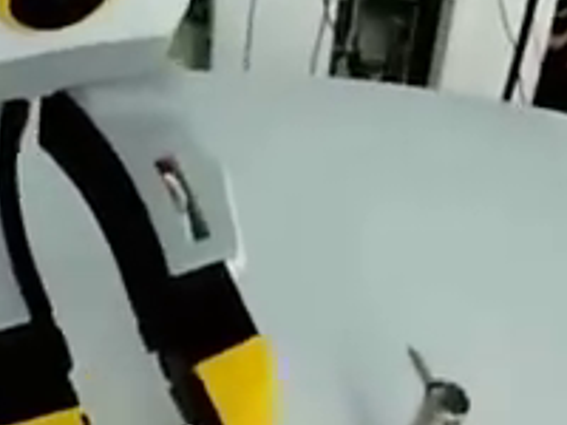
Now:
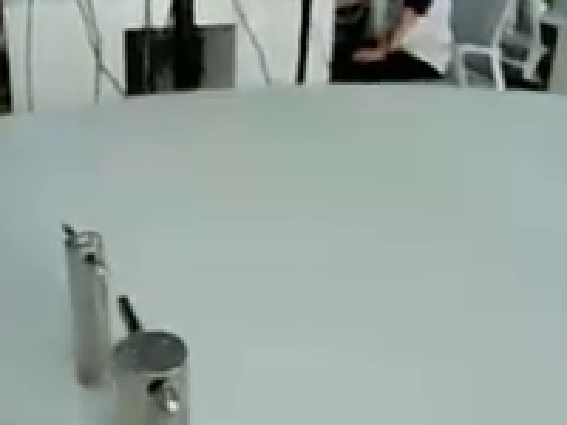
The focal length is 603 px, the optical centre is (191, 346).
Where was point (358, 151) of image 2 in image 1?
out of view
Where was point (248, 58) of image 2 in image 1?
[464, 36]
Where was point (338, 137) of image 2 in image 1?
out of view
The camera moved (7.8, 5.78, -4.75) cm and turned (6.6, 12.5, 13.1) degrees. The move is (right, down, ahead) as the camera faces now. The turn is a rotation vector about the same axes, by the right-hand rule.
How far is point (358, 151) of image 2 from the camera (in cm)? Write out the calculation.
In image 1: out of view, so can't triangulate
Depth ≈ 46.5 cm
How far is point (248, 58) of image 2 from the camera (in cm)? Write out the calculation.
In image 1: (464, 36)
Lens distortion: too large to triangulate
Depth ≈ 197.9 cm
